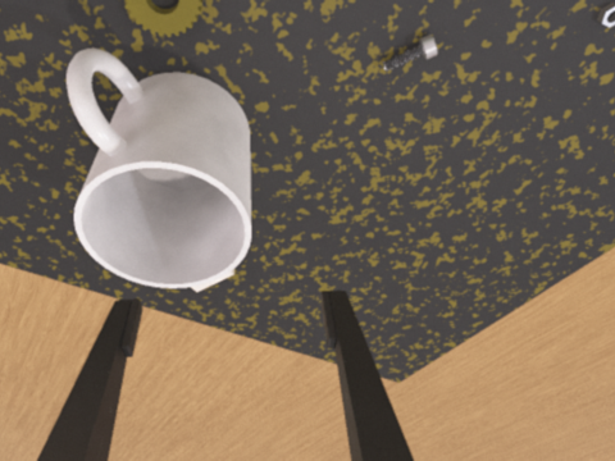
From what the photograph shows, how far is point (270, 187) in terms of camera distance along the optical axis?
1.018ft

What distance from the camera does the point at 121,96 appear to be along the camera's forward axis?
0.25 metres

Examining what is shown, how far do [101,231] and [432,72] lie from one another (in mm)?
206

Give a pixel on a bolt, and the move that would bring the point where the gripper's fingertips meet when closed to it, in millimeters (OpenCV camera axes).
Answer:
(414, 53), offset (79, -115, 125)

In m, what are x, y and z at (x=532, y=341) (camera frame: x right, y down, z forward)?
(1.068, 0.531, 2.235)

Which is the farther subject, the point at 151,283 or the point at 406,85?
the point at 406,85

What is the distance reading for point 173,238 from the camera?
26.4 cm

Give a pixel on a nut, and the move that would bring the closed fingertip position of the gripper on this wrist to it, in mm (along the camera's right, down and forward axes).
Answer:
(614, 17), offset (184, -133, 131)

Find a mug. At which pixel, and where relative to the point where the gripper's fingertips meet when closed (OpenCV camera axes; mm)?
(160, 204), offset (-74, -36, 159)

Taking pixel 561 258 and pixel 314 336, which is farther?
pixel 314 336

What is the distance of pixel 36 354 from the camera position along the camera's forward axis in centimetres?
194.5

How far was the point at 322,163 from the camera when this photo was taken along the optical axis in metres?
0.30

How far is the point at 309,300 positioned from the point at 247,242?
0.19 meters

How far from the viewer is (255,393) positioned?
2.38 m

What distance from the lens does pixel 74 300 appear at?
171.0cm

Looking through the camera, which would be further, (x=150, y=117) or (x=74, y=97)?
(x=150, y=117)

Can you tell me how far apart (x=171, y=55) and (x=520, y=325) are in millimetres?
2224

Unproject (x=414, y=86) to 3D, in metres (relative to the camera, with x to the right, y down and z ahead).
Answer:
(0.062, -0.085, 0.270)

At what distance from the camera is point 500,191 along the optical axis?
335 millimetres
